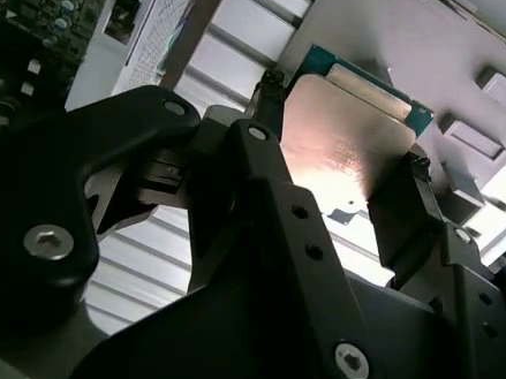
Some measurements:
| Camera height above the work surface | 353 millimeters |
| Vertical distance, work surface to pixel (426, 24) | 0 millimeters |
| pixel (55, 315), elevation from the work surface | 313 millimeters |
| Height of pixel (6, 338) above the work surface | 317 millimeters |
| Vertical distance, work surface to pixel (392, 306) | 294 millimeters |
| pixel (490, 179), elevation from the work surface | 0 millimeters |
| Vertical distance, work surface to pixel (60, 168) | 290 millimeters |
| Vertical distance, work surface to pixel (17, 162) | 292 millimeters |
